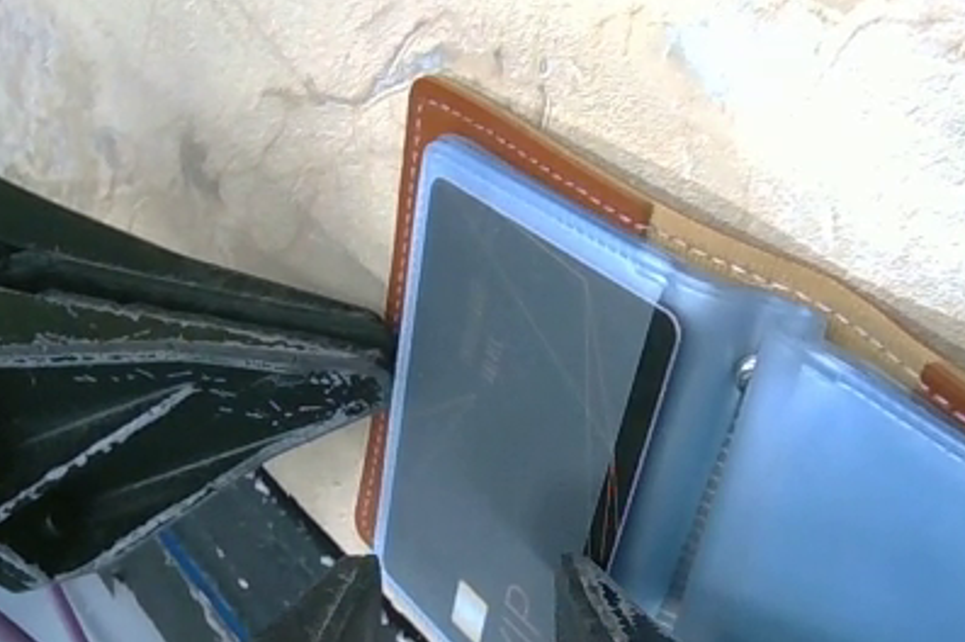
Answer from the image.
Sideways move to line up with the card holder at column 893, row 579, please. Right: 5.1 cm.
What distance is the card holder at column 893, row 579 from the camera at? Approximately 11.2 cm.
